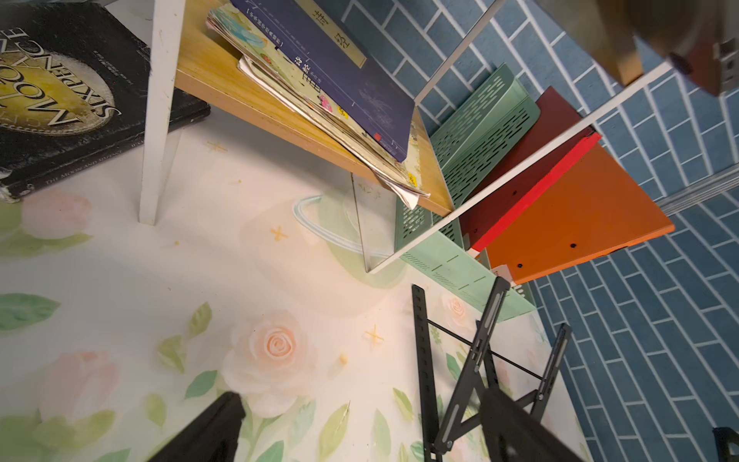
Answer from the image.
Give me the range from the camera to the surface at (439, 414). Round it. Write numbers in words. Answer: fifteen inches
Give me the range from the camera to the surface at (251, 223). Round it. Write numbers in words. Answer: thirteen inches
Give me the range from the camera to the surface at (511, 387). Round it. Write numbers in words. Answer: twenty inches
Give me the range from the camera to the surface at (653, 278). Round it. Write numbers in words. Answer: twenty-six inches
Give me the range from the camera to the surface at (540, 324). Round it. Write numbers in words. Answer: thirty inches
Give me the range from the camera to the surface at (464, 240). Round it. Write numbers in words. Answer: nineteen inches
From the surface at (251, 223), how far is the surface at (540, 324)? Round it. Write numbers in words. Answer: thirty-three inches
